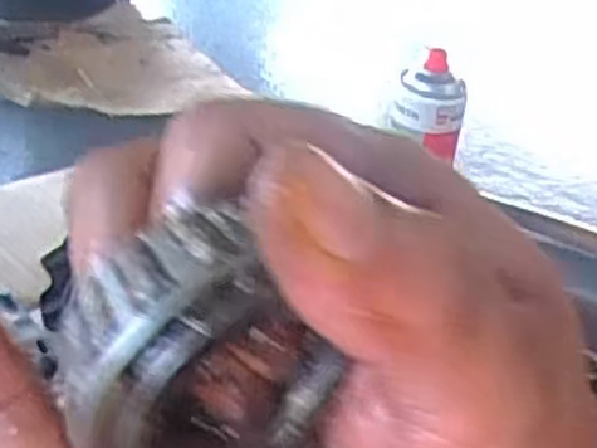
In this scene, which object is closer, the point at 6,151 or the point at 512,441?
the point at 512,441

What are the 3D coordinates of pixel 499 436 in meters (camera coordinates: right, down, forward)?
(0.032, 0.033, 0.153)

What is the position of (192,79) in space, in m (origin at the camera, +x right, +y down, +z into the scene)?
(-0.138, -0.189, 1.259)

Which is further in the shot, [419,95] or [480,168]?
[480,168]

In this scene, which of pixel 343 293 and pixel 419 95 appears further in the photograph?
pixel 419 95

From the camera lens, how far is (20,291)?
86.0 cm

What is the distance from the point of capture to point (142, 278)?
14.0 cm

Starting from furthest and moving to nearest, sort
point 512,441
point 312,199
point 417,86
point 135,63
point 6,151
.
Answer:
point 135,63 → point 6,151 → point 417,86 → point 512,441 → point 312,199

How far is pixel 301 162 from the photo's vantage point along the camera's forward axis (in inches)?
5.29

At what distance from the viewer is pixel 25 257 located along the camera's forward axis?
0.902m

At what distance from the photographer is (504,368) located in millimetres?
150

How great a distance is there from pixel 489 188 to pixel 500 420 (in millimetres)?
986

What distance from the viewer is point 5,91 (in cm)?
119.3

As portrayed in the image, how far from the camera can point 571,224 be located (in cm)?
103.3

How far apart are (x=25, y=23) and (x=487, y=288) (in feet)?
4.275

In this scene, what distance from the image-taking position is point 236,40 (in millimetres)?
1379

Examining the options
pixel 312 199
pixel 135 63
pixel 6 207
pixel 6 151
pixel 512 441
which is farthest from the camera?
pixel 135 63

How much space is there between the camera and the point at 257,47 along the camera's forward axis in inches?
54.91

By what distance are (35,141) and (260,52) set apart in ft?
1.388

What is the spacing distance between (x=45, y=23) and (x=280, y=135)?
4.152 ft

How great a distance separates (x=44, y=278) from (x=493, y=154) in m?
0.586

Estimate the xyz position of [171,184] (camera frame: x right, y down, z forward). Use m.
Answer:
(-0.021, -0.006, 0.158)

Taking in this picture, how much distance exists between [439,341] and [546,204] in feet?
3.201
